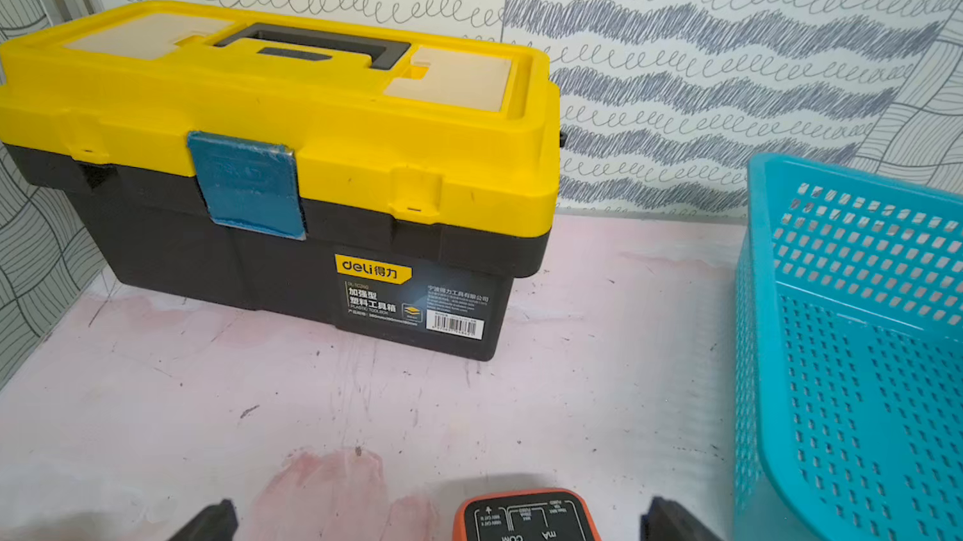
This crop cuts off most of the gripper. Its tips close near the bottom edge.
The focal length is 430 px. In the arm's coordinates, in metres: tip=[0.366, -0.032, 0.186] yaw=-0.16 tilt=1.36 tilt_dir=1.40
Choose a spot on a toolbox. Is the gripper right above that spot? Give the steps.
Toolbox: pixel (306, 168)
Where the gripper would land: below the image
Error right in the image ≈ -0.073 m
Error up in the image ≈ 0.183 m
Image right, in the arm's axes = (cos(yaw), sin(yaw)) = (cos(-0.16), sin(-0.16)) = (0.987, -0.159)
Image up, in the arm's axes = (-sin(yaw), cos(yaw)) = (0.159, 0.987)
Move = error right · image right + error up · image up = -0.073 · (0.987, -0.159) + 0.183 · (0.159, 0.987) = (-0.043, 0.192) m
Target = tip + move = (0.366, -0.032) + (-0.043, 0.192) = (0.323, 0.160) m
Distance to move = √((-0.043)² + 0.192²) = 0.197 m
Lined up (within 0.02 m)? 0.197 ≥ 0.02, so no
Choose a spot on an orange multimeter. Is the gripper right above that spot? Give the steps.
Orange multimeter: pixel (528, 533)
Where the gripper would land: below the image
Error right in the image ≈ 0.049 m
Error up in the image ≈ 0.055 m
Image right, in the arm's axes = (cos(yaw), sin(yaw)) = (cos(-0.16), sin(-0.16)) = (0.987, -0.159)
Image up, in the arm's axes = (-sin(yaw), cos(yaw)) = (0.159, 0.987)
Move = error right · image right + error up · image up = 0.049 · (0.987, -0.159) + 0.055 · (0.159, 0.987) = (0.057, 0.046) m
Target = tip + move = (0.366, -0.032) + (0.057, 0.046) = (0.423, 0.014) m
Distance to move = √(0.057² + 0.046²) = 0.073 m
Lined up (within 0.02 m)? 0.073 ≥ 0.02, so no
